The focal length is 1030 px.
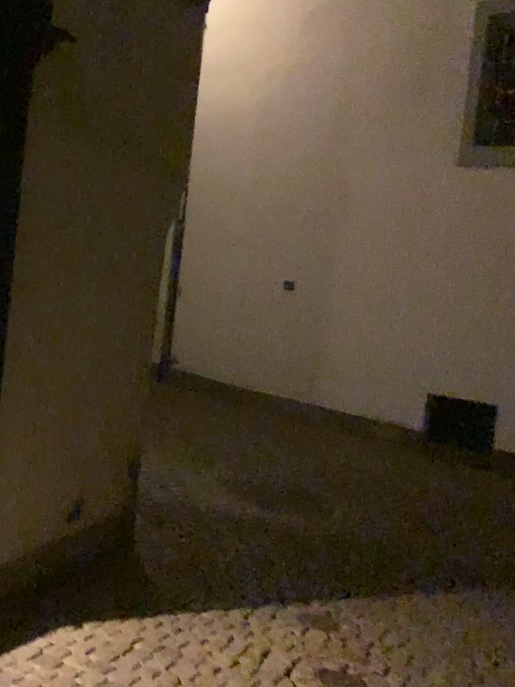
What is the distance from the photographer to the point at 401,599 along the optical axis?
5.08 m

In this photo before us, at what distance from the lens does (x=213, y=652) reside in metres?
4.13

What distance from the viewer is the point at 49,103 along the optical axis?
413cm

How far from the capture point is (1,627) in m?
3.99

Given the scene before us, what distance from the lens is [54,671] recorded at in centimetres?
372

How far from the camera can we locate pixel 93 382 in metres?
4.69

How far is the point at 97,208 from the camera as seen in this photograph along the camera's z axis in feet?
14.9

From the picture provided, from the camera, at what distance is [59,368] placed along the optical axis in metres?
4.44
